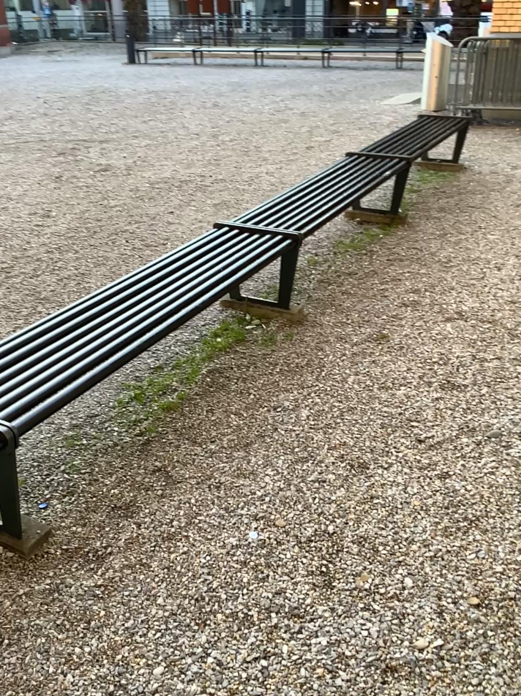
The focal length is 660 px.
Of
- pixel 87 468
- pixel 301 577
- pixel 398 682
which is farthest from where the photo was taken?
pixel 87 468

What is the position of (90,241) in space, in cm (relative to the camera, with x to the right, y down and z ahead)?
(-123, -77, 479)

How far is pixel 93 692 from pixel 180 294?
1.61 metres

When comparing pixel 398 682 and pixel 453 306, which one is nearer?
pixel 398 682

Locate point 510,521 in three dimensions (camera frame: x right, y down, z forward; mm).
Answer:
(848, 588, 2213)

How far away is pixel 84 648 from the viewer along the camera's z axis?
1813mm

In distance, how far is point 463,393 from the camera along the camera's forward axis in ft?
9.72

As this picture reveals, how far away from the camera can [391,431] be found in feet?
8.91

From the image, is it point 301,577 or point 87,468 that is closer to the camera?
point 301,577

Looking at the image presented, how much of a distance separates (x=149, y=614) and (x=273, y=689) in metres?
0.43

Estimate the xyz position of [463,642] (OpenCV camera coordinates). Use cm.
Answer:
(56, 81, 180)

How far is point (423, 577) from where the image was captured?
6.60 ft

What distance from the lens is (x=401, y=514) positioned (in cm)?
227

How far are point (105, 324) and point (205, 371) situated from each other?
72 centimetres

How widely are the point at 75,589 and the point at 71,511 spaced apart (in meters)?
0.37

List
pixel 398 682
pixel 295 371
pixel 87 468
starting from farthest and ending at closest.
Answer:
pixel 295 371
pixel 87 468
pixel 398 682

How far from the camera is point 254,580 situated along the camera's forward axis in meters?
2.01

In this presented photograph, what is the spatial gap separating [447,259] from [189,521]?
9.69 ft

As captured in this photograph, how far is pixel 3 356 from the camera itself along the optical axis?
7.76 ft

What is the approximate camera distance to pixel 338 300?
3.95 m

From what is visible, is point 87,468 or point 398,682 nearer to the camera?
point 398,682

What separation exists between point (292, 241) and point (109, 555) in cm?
201

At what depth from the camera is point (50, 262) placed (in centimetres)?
451
